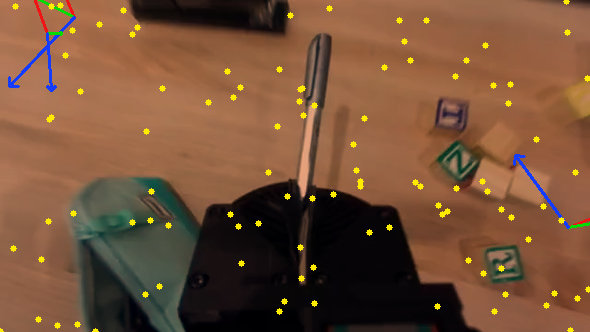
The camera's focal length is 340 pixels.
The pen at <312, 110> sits 7.3 inches from the camera.
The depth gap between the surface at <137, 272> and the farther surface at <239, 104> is 4.4 inches.
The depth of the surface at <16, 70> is 15.7 inches.
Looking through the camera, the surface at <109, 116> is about 14.9 inches away.
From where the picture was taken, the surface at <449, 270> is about 12.6 inches away.
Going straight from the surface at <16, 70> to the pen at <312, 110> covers 16.2 inches.
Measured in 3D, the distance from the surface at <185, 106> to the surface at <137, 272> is 7.4 inches.
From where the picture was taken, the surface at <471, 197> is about 13.1 inches away.
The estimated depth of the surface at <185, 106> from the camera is 14.7 inches.
